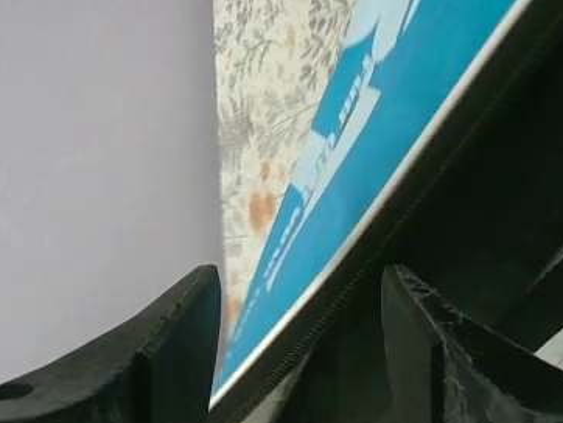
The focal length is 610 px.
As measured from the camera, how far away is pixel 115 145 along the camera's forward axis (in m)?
0.79

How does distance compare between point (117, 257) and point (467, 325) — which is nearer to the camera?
point (467, 325)

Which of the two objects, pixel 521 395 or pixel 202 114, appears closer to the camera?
pixel 521 395

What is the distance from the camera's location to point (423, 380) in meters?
0.10

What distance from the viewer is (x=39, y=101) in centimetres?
75.6

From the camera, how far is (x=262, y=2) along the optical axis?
2.098 feet

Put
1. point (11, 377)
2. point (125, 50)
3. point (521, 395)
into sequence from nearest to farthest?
point (521, 395) < point (11, 377) < point (125, 50)

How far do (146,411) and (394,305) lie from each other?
65 mm

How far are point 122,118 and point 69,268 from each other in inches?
7.93

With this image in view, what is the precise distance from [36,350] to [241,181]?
1.082 ft

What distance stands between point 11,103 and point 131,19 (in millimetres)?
186

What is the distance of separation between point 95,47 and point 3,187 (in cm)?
20.9

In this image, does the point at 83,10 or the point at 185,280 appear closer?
the point at 185,280

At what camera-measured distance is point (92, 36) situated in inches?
30.68

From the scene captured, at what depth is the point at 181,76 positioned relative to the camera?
825 millimetres

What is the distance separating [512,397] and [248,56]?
0.65 meters

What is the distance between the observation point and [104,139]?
31.00 inches

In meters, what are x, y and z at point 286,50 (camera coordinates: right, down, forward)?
(0.006, -0.156, 0.589)

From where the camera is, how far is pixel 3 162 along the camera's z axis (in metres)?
0.74

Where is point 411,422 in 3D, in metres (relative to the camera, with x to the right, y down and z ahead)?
(0.024, 0.039, 0.113)

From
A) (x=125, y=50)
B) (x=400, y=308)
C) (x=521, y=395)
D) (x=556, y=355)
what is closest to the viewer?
(x=521, y=395)

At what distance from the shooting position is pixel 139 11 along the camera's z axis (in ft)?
2.63

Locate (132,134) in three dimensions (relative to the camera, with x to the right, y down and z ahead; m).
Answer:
(-0.193, -0.101, 0.802)
